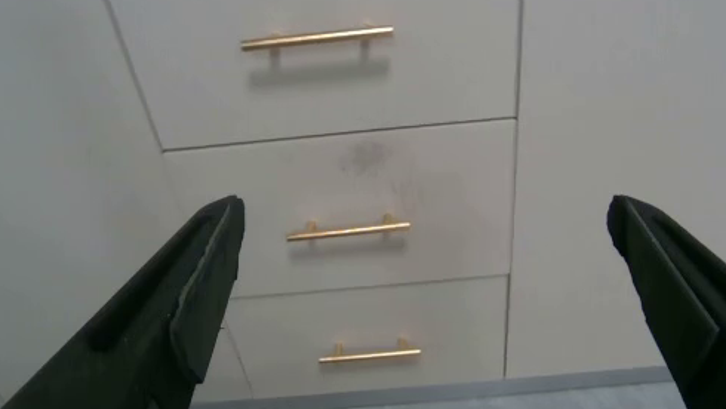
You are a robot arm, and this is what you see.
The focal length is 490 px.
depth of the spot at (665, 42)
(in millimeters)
498 millimeters, roughly.
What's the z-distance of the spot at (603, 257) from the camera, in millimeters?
Maybe 641 millimeters.
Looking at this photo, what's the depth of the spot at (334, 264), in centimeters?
It's about 65.7 centimeters away.
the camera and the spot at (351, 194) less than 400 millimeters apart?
No
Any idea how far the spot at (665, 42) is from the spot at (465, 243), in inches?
Just about 12.7 inches.
